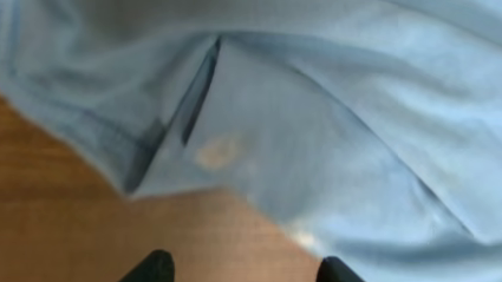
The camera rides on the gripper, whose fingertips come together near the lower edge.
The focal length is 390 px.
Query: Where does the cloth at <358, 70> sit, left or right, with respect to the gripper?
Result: right
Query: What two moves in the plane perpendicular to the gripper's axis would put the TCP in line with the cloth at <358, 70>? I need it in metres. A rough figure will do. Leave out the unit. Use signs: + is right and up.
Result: [0.05, 0.03]
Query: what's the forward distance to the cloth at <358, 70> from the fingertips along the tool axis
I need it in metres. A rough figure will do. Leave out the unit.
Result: 0.08
